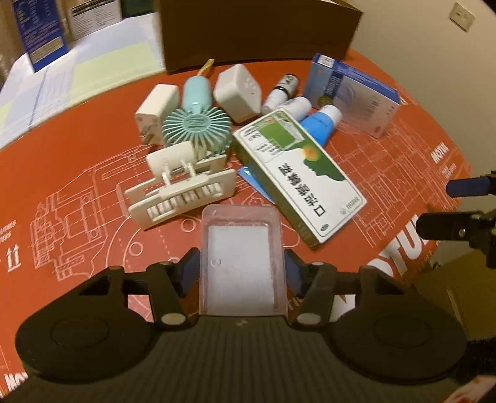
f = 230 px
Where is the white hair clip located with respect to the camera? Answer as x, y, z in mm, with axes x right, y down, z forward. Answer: -41, -3, 150
